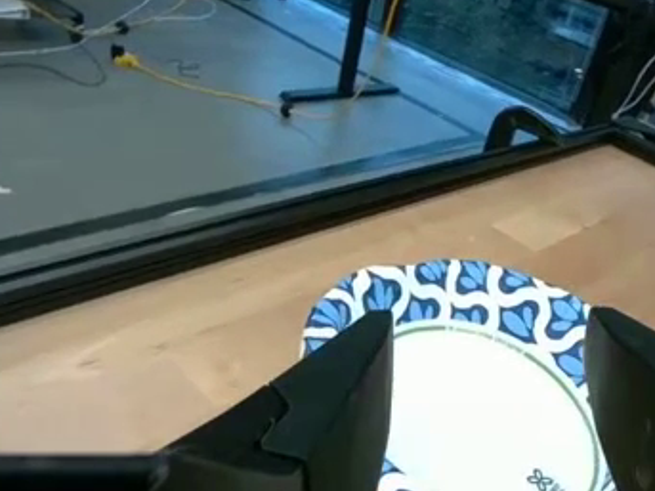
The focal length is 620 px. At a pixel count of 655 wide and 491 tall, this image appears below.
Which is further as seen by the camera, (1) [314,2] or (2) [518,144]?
(1) [314,2]

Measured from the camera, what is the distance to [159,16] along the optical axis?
338.9 cm

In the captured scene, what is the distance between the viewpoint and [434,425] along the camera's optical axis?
0.30m

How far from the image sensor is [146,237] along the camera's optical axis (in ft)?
1.22

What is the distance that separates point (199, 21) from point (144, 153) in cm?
155.4

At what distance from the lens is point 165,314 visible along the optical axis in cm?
34.2

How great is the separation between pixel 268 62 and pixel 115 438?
304.7cm

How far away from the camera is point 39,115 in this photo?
2284 millimetres

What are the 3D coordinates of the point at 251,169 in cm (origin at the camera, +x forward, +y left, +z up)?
(221.0, 25.5, 26.5)

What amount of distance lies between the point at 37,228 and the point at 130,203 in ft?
0.84

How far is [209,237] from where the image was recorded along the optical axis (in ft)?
1.26

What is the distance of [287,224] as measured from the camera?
0.42 metres

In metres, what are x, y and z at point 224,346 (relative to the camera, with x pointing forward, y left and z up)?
(0.328, 0.051, -0.051)

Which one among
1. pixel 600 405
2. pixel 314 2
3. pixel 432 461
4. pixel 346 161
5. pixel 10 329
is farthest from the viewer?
pixel 314 2

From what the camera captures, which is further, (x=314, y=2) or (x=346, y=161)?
(x=314, y=2)

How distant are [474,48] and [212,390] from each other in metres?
3.40

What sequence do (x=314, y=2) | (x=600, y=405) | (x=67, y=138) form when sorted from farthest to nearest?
(x=314, y=2) → (x=67, y=138) → (x=600, y=405)

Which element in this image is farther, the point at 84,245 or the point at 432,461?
the point at 84,245

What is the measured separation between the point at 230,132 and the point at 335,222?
2.05 meters

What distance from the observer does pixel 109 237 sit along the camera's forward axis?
14.65 inches

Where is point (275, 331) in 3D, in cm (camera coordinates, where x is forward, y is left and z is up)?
(34.4, 2.6, -4.6)

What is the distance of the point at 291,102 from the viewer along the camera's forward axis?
2.71 m

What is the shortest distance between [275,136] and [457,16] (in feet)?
5.11
